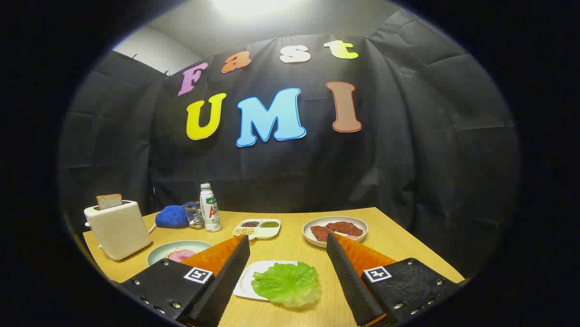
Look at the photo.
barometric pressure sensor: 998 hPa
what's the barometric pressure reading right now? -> 998 hPa
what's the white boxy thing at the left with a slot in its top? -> a toaster
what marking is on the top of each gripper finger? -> each one has a small black and white square tag on it.
Could you estimate how far the white tray @ (245, 283) is from the camera? Don't use digits. -> Twenty centimetres.
Distance of the white bottle @ (211, 207) from camera < 22 centimetres? True or false? -> False.
From where the camera stands, is the leafy greens @ (287, 283) or the blue cloth @ (172, 217) closer? -> The leafy greens.
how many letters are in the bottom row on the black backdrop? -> there are three letters in the bottom row.
